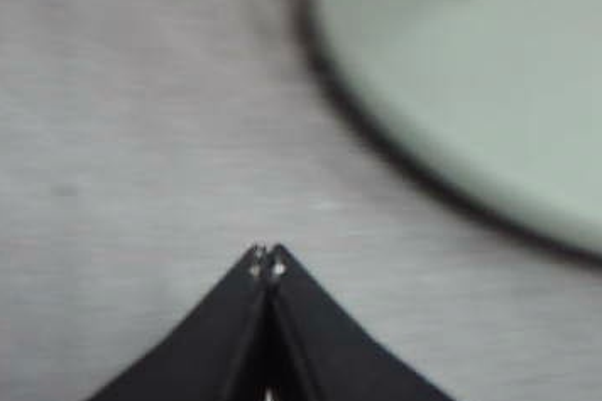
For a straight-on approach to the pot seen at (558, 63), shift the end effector 0.091 m to the right and 0.003 m up.
